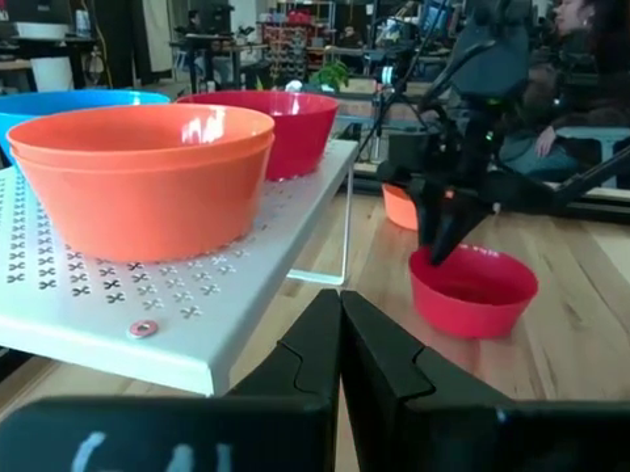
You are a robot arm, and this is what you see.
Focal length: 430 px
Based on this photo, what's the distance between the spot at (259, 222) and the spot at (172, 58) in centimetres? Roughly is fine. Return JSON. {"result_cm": 521}
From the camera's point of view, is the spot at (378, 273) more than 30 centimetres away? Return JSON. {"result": true}
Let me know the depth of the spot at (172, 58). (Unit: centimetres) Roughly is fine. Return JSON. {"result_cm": 477}
